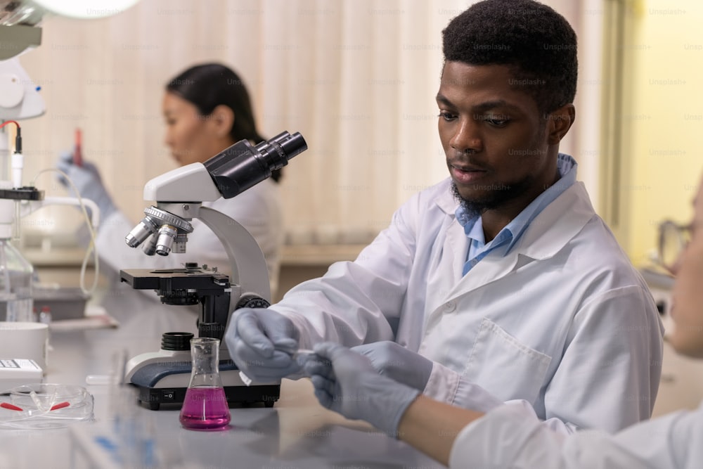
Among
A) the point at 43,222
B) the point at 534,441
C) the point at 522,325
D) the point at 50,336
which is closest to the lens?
the point at 534,441

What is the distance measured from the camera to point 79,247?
3.26 metres

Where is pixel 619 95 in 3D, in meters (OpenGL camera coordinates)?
(1.23, 0.64, -3.64)

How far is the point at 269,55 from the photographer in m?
3.35

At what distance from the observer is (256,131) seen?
3025mm

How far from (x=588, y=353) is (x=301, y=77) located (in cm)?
242

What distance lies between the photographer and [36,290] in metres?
2.39

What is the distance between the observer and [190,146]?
2969 millimetres

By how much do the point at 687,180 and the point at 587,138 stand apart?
0.57 m

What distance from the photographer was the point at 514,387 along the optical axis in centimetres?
127

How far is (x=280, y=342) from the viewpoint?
118 cm

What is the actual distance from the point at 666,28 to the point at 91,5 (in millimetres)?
2468

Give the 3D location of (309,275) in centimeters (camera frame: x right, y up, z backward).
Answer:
(-19, -18, -352)

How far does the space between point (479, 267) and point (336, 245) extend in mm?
2099

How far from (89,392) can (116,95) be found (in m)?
2.10

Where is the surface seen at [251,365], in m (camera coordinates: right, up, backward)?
(-0.15, -0.20, -1.21)

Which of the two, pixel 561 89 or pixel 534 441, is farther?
pixel 561 89

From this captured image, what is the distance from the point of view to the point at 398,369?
1166 mm

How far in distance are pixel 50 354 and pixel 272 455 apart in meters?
0.92

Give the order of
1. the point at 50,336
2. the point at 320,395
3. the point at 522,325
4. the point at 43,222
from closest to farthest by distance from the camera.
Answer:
the point at 320,395, the point at 522,325, the point at 50,336, the point at 43,222

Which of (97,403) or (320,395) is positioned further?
(97,403)

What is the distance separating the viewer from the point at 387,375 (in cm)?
115

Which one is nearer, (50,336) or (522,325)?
(522,325)
